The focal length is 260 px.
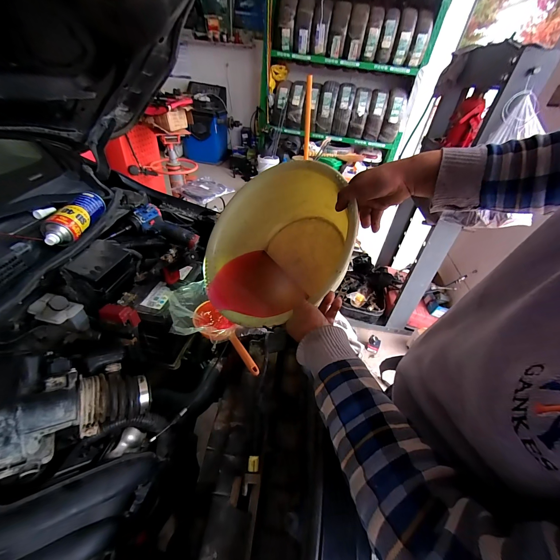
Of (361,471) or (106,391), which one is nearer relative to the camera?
(361,471)

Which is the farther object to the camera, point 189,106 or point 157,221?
point 189,106

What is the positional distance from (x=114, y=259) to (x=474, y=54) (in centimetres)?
173.6

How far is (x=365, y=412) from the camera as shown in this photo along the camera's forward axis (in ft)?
0.929

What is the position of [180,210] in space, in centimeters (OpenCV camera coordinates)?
(-35.1, -24.5, 91.2)

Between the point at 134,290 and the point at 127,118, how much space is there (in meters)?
0.520

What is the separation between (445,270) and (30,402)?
1.893 meters

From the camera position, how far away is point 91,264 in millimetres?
635

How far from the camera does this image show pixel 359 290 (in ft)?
5.831

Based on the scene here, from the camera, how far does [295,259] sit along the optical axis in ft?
2.109

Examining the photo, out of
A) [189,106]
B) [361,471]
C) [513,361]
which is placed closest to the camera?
[513,361]

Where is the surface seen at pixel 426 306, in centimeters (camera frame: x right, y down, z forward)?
(98.3, 17.9, 173.0)

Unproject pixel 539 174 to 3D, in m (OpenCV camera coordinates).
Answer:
(0.343, -0.139, 0.341)

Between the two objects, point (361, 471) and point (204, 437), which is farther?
point (204, 437)

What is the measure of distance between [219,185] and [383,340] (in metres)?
1.691

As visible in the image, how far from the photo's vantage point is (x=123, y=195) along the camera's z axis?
0.796 m

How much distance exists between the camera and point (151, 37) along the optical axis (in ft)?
1.729

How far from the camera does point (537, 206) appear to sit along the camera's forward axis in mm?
368

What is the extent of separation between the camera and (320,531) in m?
0.360

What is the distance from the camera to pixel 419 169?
1.277 ft

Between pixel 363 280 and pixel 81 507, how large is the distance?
5.545 feet

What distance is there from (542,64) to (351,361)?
49.78 inches

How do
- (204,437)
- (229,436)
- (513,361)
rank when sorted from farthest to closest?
(204,437), (229,436), (513,361)
